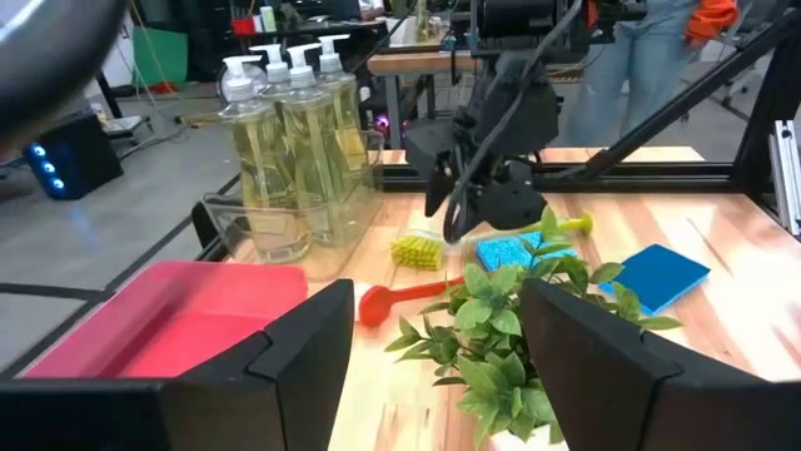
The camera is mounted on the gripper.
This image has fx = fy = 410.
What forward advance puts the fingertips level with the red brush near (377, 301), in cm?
26.7 centimetres.
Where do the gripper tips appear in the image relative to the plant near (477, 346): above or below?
Above.
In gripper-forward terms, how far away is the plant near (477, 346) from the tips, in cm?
9.3 centimetres.
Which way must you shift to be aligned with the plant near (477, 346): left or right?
Right.
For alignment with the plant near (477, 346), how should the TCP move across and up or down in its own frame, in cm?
3.1 centimetres to the right and 8.2 centimetres down.
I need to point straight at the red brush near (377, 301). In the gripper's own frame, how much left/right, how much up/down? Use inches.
1.5 inches to the left and 6.1 inches down.
